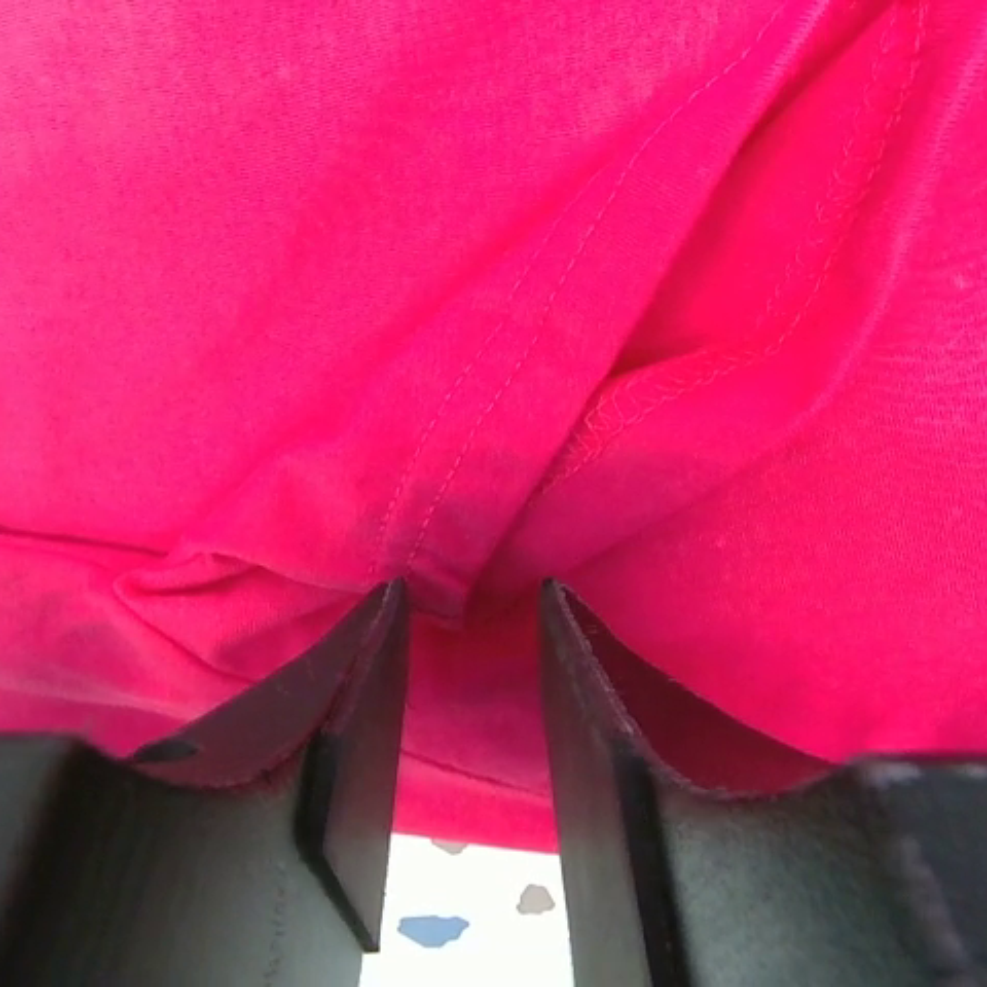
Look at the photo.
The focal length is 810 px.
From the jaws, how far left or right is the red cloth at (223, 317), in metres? That's 0.047 m left.
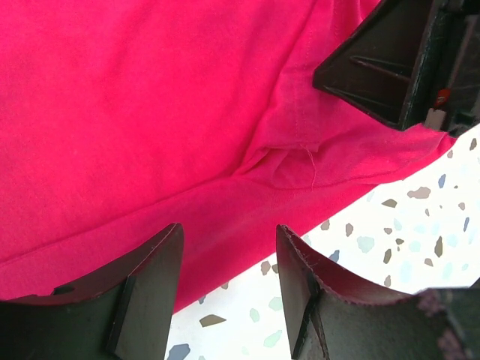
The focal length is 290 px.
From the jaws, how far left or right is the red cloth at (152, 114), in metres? That's 0.050 m left.
